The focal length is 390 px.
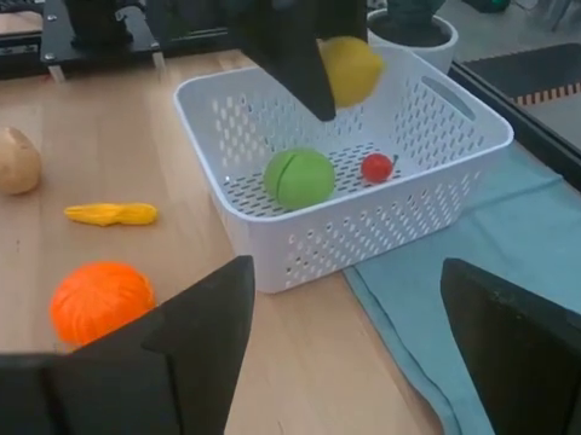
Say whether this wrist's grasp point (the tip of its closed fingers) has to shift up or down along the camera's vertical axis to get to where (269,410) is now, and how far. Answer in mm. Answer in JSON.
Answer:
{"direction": "down", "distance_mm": 88}

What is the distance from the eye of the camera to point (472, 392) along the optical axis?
21.7 cm

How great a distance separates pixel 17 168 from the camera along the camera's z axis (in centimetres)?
30.8

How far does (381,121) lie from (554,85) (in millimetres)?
2353

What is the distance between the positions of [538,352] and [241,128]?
11.15 inches

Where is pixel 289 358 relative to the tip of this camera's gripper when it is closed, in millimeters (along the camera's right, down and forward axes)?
(-17, 66, 127)

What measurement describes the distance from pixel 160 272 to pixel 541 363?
248 mm

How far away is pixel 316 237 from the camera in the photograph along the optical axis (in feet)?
0.728

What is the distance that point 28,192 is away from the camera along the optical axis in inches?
12.80

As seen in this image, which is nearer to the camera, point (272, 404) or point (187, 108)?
point (272, 404)

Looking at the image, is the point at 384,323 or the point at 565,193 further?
the point at 565,193

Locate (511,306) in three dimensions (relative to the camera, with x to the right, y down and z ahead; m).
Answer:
(0.043, 0.017, 0.074)

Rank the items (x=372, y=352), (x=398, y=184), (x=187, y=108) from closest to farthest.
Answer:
1. (x=398, y=184)
2. (x=372, y=352)
3. (x=187, y=108)

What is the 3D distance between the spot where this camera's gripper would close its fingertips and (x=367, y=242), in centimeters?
15.0

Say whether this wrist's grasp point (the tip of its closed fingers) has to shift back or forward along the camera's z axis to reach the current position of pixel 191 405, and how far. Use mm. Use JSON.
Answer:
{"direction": "back", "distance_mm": 41}

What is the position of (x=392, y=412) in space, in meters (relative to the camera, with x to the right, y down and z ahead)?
(0.056, 0.107, 0.214)

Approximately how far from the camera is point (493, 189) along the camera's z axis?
1.078 feet

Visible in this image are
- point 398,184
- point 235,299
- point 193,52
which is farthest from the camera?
point 193,52

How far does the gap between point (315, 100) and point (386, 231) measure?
9.5cm

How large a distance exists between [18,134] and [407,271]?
0.319 m

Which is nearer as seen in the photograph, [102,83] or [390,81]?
[390,81]

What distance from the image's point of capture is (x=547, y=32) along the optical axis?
2.671 m

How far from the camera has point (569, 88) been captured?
2144 millimetres

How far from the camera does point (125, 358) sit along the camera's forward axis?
57 mm

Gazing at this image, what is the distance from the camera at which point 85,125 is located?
0.389 m

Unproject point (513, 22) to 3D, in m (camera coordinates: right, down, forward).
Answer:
(1.650, -1.446, 2.778)

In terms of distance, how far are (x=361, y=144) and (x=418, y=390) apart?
0.738ft
